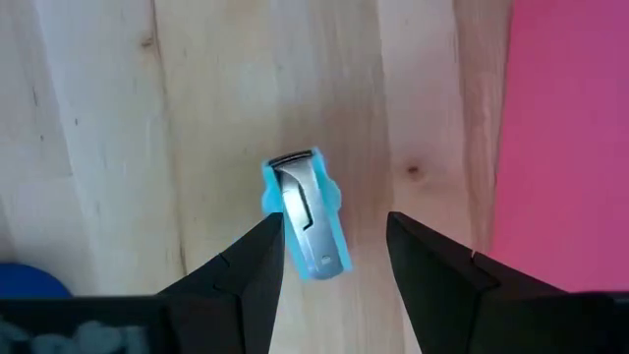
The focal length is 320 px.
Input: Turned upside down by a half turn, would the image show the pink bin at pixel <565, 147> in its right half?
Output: No.
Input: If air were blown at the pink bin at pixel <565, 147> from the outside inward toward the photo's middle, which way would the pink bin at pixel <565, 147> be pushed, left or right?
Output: Left.
